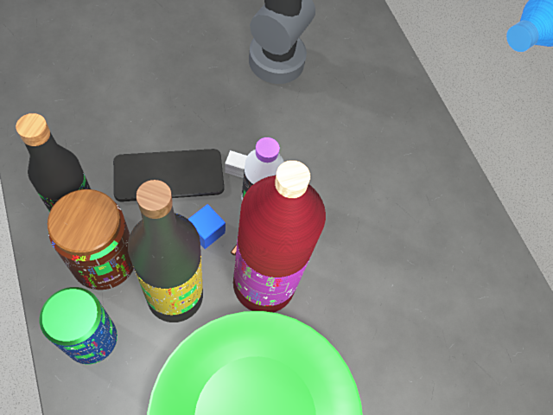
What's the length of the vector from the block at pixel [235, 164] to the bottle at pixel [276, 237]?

It comes to 30.2 centimeters.

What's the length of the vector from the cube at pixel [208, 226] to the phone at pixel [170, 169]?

It comes to 12.3 centimeters.

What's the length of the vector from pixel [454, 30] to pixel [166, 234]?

It comes to 180.1 centimeters.

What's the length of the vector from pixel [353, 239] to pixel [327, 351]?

It comes to 17.7 centimeters.

